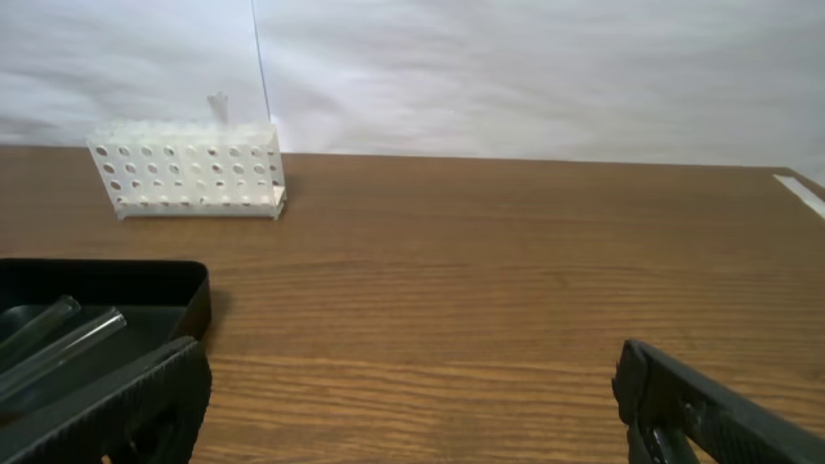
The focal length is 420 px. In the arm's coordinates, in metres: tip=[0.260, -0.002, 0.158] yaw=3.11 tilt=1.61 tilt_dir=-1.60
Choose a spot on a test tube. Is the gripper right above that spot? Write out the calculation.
Test tube: pixel (101, 328)
Going straight down, the gripper lands: below the image
Gap right in the image ~ -0.242 m
Gap up in the image ~ 0.147 m
Image right, in the arm's axes = (cos(yaw), sin(yaw)) = (cos(3.11), sin(3.11)) = (-1.000, 0.032)
Image up, in the arm's axes = (-sin(yaw), cos(yaw)) = (-0.032, -1.000)
Move = gap right * image right + gap up * image up = -0.242 * (-1.000, 0.032) + 0.147 * (-0.032, -1.000) = (0.237, -0.155) m
Target = tip + move = (0.260, -0.002) + (0.237, -0.155) = (0.497, -0.157) m
Length of the move = sqrt(0.237**2 + (-0.155)**2) = 0.283 m
Lined up (within 0.02 m)? 0.283 >= 0.02, so no
